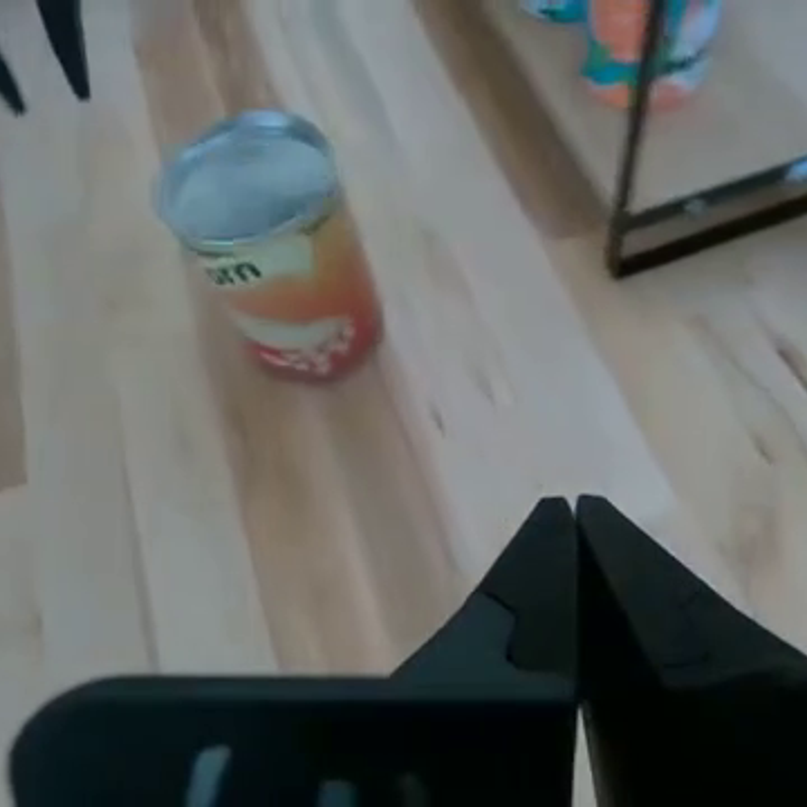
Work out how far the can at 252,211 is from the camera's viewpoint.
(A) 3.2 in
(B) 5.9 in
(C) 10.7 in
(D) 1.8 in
C
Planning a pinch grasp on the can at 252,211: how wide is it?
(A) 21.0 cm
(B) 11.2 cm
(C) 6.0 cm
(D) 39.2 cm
C
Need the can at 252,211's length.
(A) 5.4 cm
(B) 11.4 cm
B
